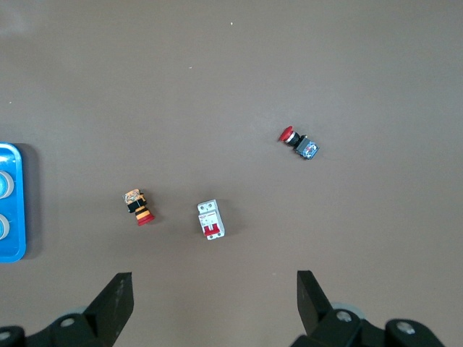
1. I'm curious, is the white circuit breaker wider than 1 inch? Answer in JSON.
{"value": true}
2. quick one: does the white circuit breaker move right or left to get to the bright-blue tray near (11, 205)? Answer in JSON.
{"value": "left"}
